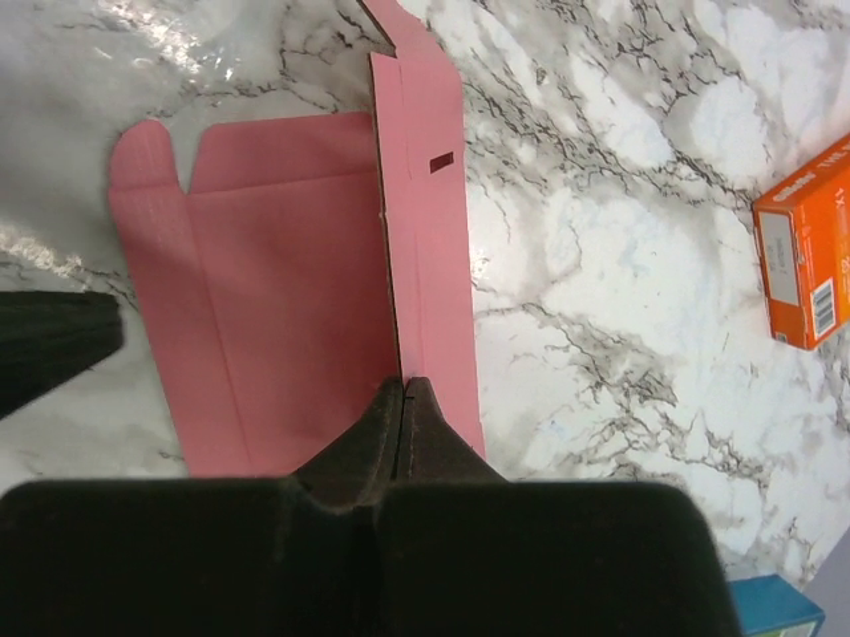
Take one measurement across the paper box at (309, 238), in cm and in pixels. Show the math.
Physical size ≈ 12.9 cm
Edges: (128, 258), (466, 222)
Apparent size = √((466 − 128)² + (258 − 222)²) = 340 px
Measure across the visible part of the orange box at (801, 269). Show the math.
Physical size ≈ 10.6 cm
Edges: (801, 167), (801, 347)
Apparent size = 347 − 167 = 180 px
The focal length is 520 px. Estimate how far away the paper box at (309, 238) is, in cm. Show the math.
Depth = focal length × physical size / apparent size = 520 × 12.9 / 340 = 19.7 cm
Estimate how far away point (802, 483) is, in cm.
40.2
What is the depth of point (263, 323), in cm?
20.3
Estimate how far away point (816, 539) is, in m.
0.44
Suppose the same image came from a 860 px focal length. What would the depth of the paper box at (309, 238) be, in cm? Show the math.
Depth = focal length × physical size / apparent size = 860 × 12.9 / 340 = 32.6 cm
